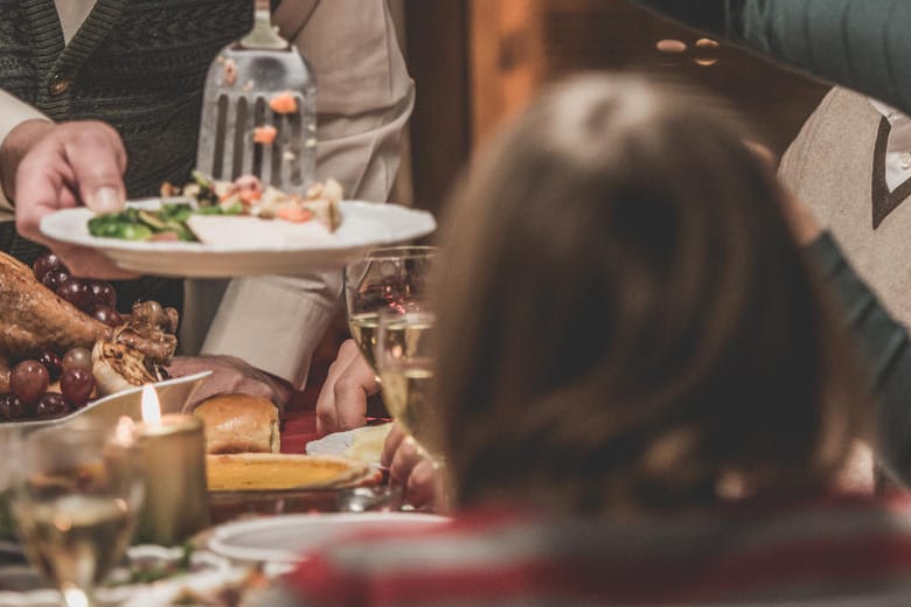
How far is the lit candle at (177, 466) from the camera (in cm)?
346.9
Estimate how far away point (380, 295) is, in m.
3.786
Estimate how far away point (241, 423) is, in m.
3.816
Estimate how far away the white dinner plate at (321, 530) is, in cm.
346.0
